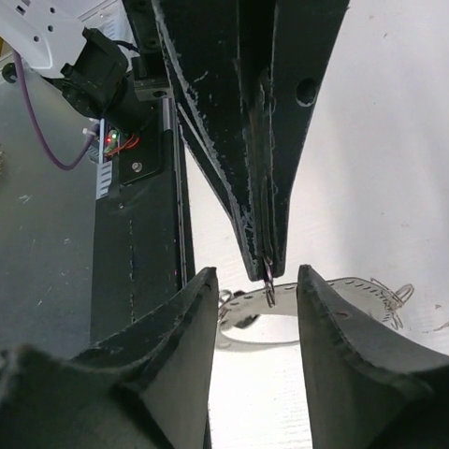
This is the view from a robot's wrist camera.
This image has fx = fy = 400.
How far is the black base rail at [138, 234] from the end of the gripper fingers? Answer in a sentence. -> The distance separating the black base rail at [138, 234] from the fingertips is 386 millimetres.
